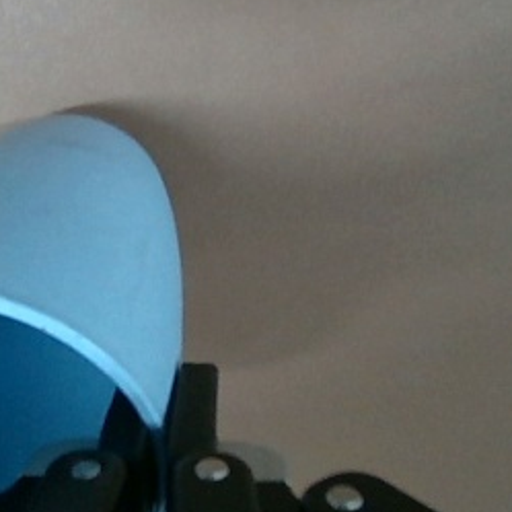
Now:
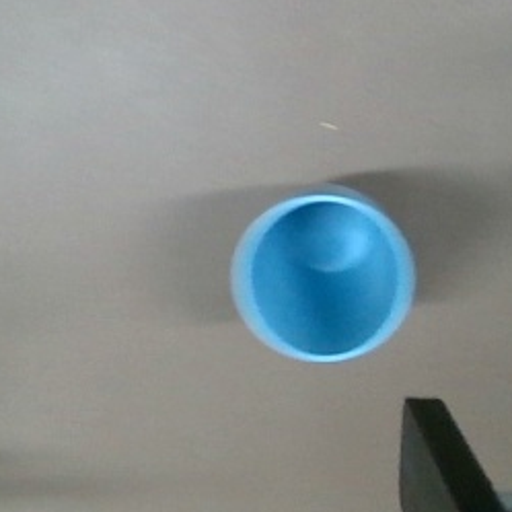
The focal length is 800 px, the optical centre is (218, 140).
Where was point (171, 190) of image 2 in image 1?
out of view
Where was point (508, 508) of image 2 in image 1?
on the gripper
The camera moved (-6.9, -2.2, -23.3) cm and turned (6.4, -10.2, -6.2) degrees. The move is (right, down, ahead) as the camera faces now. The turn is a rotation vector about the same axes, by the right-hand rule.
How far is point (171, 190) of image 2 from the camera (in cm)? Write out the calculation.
In image 1: out of view, so can't triangulate
Depth by eye ≈ 48.1 cm
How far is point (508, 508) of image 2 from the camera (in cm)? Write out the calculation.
In image 1: it moves with the camera, so can't triangulate
Depth by eye ≈ 11.6 cm
